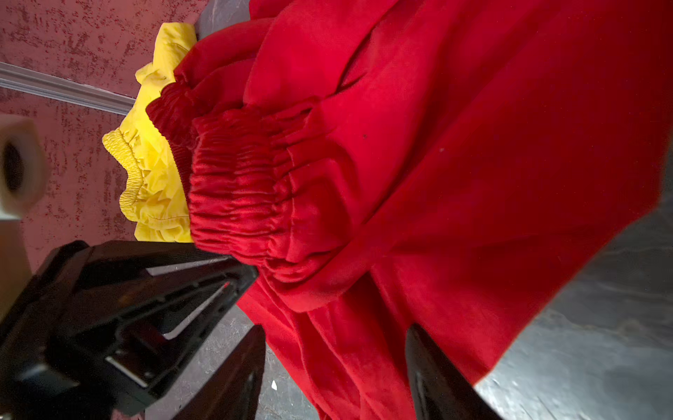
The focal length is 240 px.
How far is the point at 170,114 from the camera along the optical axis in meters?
0.184

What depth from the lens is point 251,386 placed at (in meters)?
0.079

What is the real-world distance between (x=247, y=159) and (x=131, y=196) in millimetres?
471

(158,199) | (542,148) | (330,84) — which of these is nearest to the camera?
(542,148)

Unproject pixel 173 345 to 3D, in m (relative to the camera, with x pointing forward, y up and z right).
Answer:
(0.132, -0.074, -0.089)

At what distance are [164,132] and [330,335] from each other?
0.616ft

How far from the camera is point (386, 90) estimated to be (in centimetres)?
11.1

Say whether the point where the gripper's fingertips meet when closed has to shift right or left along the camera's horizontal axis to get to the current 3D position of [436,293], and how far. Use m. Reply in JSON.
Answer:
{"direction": "right", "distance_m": 0.052}

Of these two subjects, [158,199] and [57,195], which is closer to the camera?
[158,199]

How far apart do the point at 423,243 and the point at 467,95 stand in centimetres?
6.6

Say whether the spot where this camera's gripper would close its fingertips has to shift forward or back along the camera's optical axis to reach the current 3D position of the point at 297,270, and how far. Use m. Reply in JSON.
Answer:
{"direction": "forward", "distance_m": 0.027}

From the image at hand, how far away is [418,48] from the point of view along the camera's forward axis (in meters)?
0.103

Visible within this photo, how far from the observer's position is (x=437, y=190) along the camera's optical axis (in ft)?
0.347

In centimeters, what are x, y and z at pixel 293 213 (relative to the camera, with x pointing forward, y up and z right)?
(11.8, -0.4, -1.9)

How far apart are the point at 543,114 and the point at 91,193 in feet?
2.655

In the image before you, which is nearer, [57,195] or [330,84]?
[330,84]

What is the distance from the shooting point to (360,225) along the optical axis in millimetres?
119

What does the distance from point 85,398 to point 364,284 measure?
0.139 meters

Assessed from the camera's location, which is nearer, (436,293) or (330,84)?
(436,293)

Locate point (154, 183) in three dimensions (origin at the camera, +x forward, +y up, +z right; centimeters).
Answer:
(42.7, 3.5, -32.3)

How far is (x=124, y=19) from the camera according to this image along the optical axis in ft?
1.314

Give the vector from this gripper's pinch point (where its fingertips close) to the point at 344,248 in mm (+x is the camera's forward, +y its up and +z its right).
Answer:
(23, 30, 7)

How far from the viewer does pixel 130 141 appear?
434 millimetres

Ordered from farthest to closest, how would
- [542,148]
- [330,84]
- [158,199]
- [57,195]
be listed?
[57,195]
[158,199]
[330,84]
[542,148]

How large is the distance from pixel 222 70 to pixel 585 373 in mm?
274

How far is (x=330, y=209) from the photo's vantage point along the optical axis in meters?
0.119

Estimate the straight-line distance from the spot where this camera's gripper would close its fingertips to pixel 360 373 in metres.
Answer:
0.032
